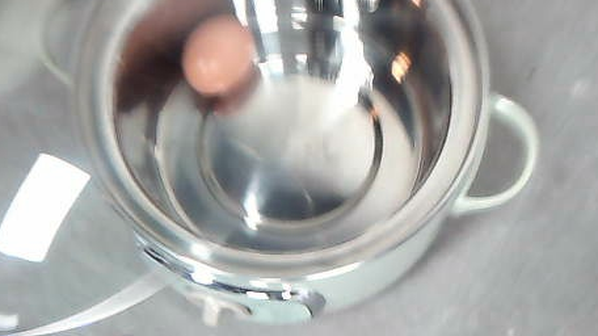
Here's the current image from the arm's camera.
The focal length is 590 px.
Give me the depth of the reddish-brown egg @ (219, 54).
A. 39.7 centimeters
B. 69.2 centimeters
A. 39.7 centimeters
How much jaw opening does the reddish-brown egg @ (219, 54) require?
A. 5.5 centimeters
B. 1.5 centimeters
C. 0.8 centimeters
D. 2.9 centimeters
A. 5.5 centimeters
